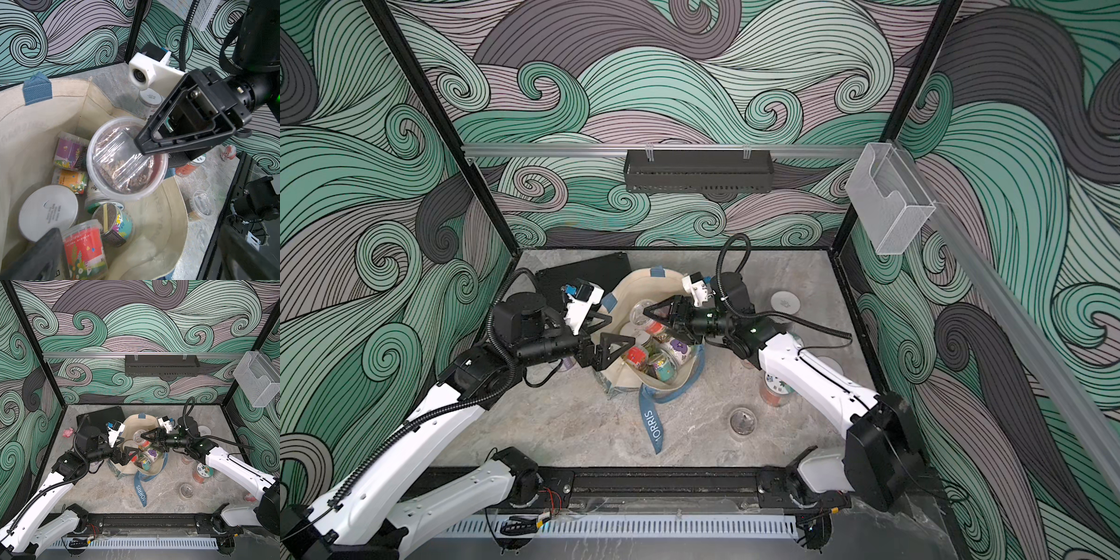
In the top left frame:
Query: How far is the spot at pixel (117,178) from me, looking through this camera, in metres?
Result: 0.152 metres.
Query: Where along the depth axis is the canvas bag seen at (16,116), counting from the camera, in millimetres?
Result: 219 millimetres.
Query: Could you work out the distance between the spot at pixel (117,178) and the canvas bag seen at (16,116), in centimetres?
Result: 17.8 centimetres.
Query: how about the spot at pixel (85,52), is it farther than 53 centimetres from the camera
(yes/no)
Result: Yes.
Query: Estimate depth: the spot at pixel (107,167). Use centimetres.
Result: 15.3 centimetres.
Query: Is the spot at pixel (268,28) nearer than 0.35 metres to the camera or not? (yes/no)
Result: Yes.
